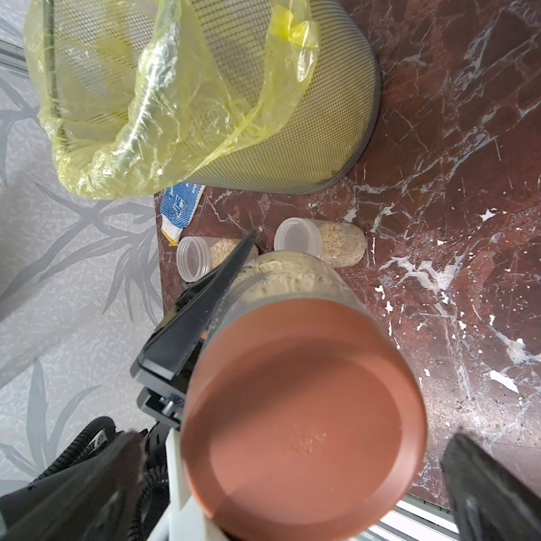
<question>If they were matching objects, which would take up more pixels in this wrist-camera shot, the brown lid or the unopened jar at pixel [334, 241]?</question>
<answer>The brown lid.</answer>
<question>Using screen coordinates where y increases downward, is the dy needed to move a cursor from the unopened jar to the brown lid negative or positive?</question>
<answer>Positive.</answer>
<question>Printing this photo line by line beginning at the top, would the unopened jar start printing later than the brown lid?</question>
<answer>No.</answer>
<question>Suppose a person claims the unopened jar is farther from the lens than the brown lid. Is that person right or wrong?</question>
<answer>Right.</answer>
